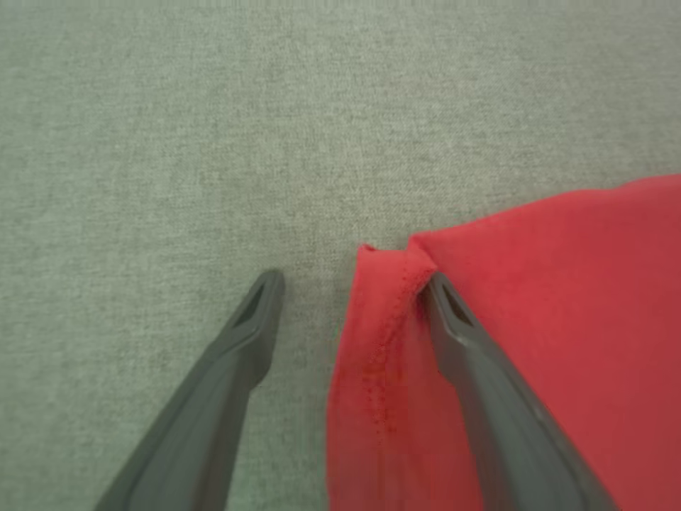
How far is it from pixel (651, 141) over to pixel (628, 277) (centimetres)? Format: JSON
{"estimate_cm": 6.2}
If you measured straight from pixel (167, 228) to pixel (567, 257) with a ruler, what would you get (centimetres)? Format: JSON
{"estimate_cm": 12.7}
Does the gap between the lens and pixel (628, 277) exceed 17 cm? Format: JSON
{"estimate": false}
